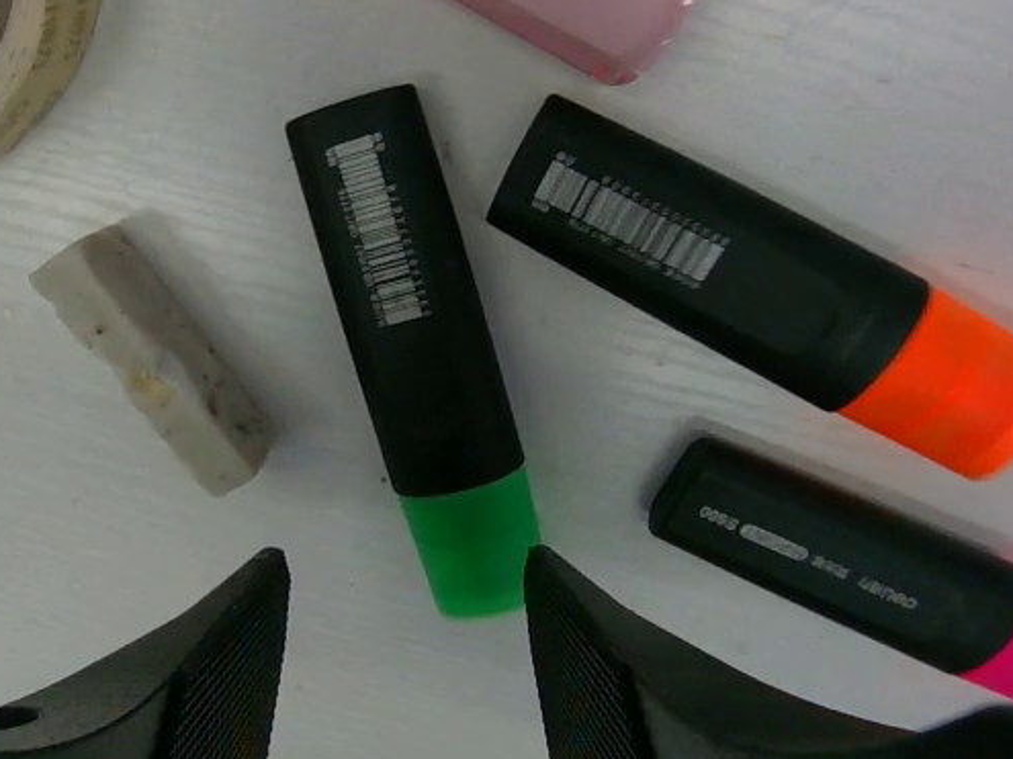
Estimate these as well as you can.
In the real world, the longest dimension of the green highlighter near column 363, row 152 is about 4 inches.
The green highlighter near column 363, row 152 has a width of 1 inch.
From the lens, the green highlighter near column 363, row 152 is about 5 inches away.
